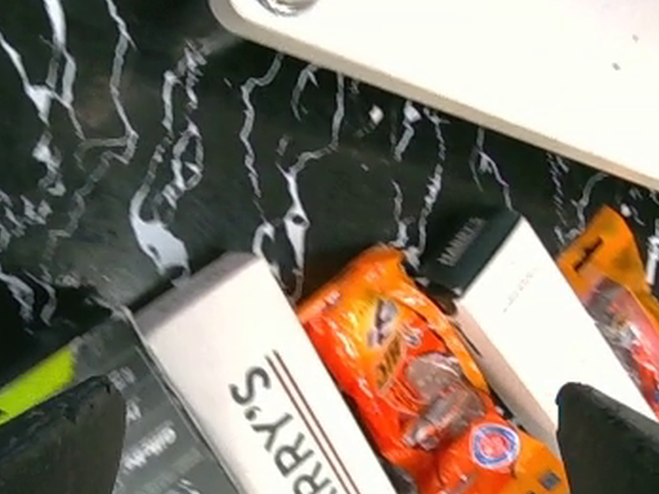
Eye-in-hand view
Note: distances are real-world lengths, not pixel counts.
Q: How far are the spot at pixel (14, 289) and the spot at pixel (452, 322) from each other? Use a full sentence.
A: The distance of the spot at pixel (14, 289) from the spot at pixel (452, 322) is about 7.6 inches.
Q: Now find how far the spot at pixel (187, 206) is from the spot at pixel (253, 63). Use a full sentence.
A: The real-world distance between the spot at pixel (253, 63) and the spot at pixel (187, 206) is approximately 2.7 inches.
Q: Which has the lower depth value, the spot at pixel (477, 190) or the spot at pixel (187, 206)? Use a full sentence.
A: In the depth comparison of the spot at pixel (477, 190) and the spot at pixel (187, 206), the closer one is the spot at pixel (187, 206).
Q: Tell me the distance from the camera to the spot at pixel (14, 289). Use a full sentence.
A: From where the picture was taken, the spot at pixel (14, 289) is about 10.8 inches away.
